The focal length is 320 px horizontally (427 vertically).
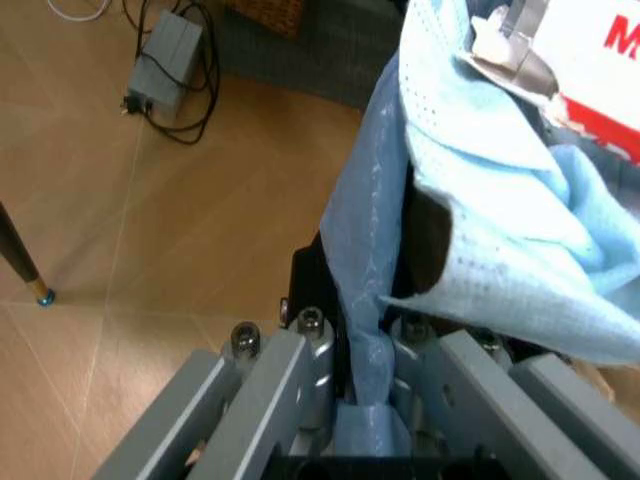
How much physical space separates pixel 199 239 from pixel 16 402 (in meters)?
0.452

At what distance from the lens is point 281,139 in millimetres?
1038

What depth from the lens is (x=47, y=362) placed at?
0.713m

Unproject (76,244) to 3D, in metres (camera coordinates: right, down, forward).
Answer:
(-0.595, 0.007, 0.795)

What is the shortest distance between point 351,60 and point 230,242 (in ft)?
1.956

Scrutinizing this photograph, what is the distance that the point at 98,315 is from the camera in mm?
764

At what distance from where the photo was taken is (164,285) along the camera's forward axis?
2.698ft

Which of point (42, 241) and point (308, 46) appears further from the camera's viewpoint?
point (308, 46)

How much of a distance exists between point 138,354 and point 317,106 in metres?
0.774

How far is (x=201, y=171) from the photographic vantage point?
3.068ft

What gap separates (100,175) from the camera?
0.858 meters

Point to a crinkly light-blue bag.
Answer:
(470, 219)

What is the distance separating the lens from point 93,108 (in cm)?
90.8

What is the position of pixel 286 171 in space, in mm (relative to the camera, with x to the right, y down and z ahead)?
(-97, -162, 1010)

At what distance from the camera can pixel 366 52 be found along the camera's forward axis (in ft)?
3.601

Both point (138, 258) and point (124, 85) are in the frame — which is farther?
point (124, 85)

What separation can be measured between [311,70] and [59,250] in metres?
0.795

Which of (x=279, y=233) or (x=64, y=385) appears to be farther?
(x=279, y=233)
